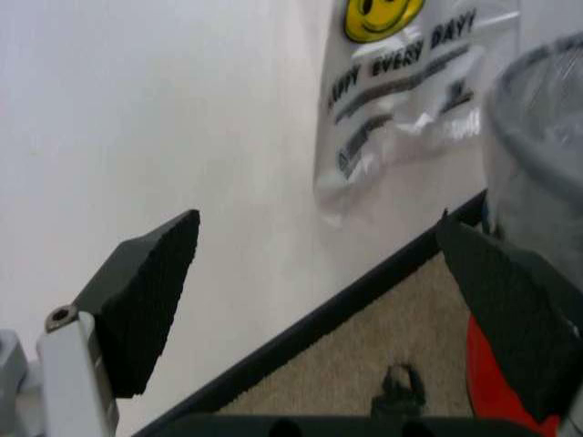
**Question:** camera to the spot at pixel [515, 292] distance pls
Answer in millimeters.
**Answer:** 84 mm, roughly.

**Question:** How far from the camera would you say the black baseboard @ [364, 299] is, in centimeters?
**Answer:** 53.1 cm.

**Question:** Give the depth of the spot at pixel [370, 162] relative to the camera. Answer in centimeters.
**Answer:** Somewhere near 42.8 cm.

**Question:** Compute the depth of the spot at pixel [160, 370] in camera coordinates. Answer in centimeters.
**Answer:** The camera is 43.9 cm from the spot at pixel [160, 370].

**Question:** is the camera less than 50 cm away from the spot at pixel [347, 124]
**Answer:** yes

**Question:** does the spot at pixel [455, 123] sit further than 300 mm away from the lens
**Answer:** yes

